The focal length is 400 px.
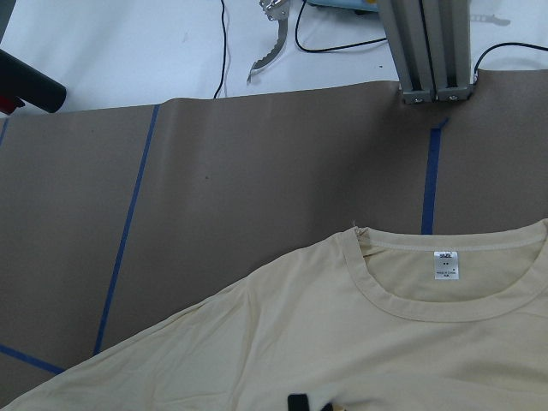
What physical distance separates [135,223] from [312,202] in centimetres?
26.2

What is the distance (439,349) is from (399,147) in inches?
7.89

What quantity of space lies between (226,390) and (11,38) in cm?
116.7

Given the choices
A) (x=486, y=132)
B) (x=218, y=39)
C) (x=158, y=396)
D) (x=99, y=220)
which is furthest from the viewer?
(x=218, y=39)

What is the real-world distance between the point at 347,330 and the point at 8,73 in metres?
0.828

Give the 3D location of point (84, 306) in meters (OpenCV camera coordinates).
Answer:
(-0.267, 0.144, 0.553)

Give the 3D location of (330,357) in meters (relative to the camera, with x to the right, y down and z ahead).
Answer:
(0.055, 0.150, 0.388)

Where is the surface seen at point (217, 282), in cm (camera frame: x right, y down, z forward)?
(-6.8, 9.4, 47.0)

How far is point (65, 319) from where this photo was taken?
563 mm

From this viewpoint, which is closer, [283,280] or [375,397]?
[375,397]

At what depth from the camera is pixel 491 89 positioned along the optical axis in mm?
391

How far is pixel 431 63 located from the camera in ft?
1.166

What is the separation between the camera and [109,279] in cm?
54.7

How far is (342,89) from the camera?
46.6 centimetres

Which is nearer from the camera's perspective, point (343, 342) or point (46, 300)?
point (343, 342)

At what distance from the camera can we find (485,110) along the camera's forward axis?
389 mm

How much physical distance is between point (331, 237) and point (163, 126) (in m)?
0.315

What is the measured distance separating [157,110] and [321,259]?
0.350 m

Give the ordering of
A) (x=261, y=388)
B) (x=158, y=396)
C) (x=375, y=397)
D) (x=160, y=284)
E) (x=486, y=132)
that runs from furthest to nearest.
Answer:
(x=160, y=284) > (x=158, y=396) > (x=261, y=388) > (x=486, y=132) > (x=375, y=397)

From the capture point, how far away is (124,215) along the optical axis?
568 millimetres

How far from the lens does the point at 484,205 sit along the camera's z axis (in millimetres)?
367

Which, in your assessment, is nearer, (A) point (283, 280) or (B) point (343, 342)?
(B) point (343, 342)

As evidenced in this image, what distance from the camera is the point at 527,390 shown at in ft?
1.031
